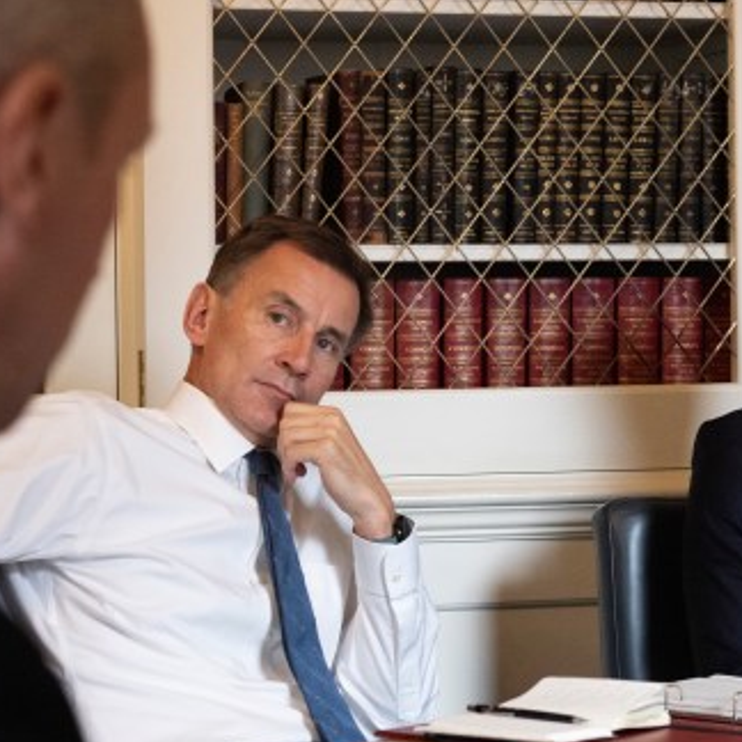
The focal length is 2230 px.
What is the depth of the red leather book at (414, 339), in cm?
333.0
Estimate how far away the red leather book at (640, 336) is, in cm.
341.2
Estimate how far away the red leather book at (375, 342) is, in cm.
331.8
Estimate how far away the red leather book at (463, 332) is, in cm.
335.0
